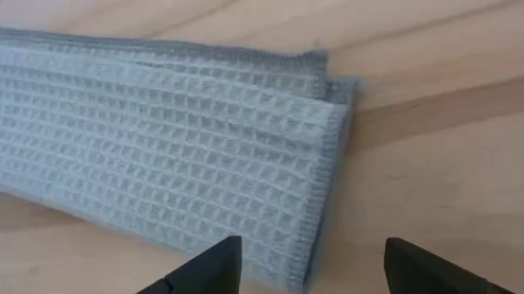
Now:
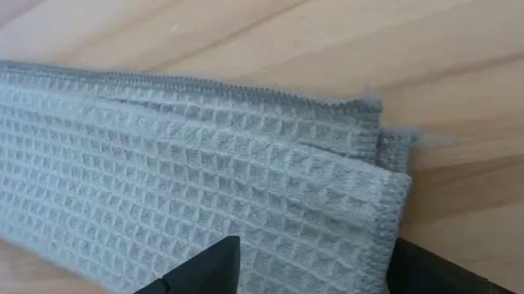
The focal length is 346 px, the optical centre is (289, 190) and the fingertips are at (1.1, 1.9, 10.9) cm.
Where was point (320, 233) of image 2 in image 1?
[281, 155]
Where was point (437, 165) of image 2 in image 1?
[373, 106]
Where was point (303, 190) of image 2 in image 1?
[269, 120]
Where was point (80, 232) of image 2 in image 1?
[74, 173]
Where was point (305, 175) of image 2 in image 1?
[271, 109]
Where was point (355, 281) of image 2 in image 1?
[307, 188]
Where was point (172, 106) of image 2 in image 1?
[162, 65]
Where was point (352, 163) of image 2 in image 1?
[306, 100]
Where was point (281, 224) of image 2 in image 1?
[251, 152]
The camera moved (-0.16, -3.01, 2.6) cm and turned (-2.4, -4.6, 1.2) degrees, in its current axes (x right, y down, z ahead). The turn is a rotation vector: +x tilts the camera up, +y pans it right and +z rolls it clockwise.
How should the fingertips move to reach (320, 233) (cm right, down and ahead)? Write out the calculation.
Match in image 1: (281, 155)
Lens distortion: small
With the camera's turn undone = (281, 155) rotated by (2.4, 4.6, -1.2) degrees = (308, 140)
Disparity in y = 140 - 233 = -93 px
Pixels from centre = 140 - 190 = -50 px
Depth = (focal length × move down - pixels from centre × move ahead) / disparity = (346 × (-3.01) - (-50) × 2.6) / (-93) = (-1041.46 - (-130)) / (-93) = -911.46 / (-93) = 9.8 cm
Right of the camera = (x - centre x) × depth / focal length = (320 - 289) × 9.8 / 346 = 0.9 cm
Down from the camera = (y - centre y) × depth / focal length = (233 - 190) × 9.8 / 346 = 1.2 cm
From the fingertips = (right, down, depth) - fingertips = (0.9, 1.2, 9.8) - (1.1, 1.9, 10.9) = (-0.2, -0.7, -1.1) cm
Between the fingers? maybe
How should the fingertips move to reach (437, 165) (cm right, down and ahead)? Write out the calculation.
Match in image 1: (373, 106)
Lens distortion: small
With the camera's turn undone = (373, 106) rotated by (2.4, 4.6, -1.2) degrees = (402, 86)
Disparity in y = 86 - 165 = -79 px
Pixels from centre = 86 - 190 = -104 px
Depth = (focal length × move down - pixels from centre × move ahead) / disparity = (346 × (-3.01) - (-104) × 2.6) / (-79) = (-1041.46 - (-270.4)) / (-79) = -771.06 / (-79) = 9.8 cm
Right of the camera = (x - centre x) × depth / focal length = (437 - 289) × 9.8 / 346 = 4.2 cm
Down from the camera = (y - centre y) × depth / focal length = (165 - 190) × 9.8 / 346 = -0.7 cm
From the fingertips = (right, down, depth) - fingertips = (4.2, -0.7, 9.8) - (1.1, 1.9, 10.9) = (3.1, -2.6, -1.1) cm
Between the fingers? no
